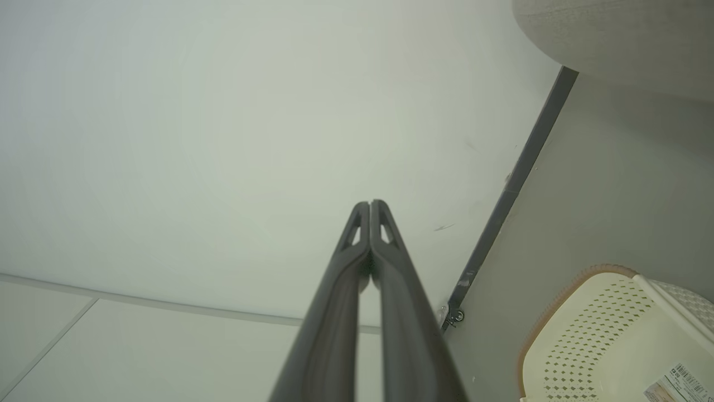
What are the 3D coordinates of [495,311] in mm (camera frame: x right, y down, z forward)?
(401, 259, 795)

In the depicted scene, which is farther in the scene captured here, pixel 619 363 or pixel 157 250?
pixel 157 250

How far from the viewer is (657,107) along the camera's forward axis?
45.3 cm

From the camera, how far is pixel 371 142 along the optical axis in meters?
0.73

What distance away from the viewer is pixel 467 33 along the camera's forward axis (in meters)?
0.62

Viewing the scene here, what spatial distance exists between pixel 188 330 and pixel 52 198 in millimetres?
590

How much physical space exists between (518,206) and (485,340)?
408mm

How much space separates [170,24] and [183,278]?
2.411 feet

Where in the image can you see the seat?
[613,38]

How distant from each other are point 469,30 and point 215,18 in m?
0.56

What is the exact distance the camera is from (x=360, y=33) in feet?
1.99

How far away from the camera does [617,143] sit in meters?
0.52

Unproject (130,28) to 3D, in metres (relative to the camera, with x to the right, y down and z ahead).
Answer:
(-0.507, -0.434, 0.588)

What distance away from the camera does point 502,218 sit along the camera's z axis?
32.56 inches

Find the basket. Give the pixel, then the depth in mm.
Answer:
(602, 329), 464 mm

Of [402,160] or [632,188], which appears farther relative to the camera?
[402,160]

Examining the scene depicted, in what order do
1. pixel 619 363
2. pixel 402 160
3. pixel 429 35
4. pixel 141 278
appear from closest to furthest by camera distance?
pixel 619 363 → pixel 429 35 → pixel 402 160 → pixel 141 278

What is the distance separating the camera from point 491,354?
78.1 centimetres

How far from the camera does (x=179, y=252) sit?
872mm
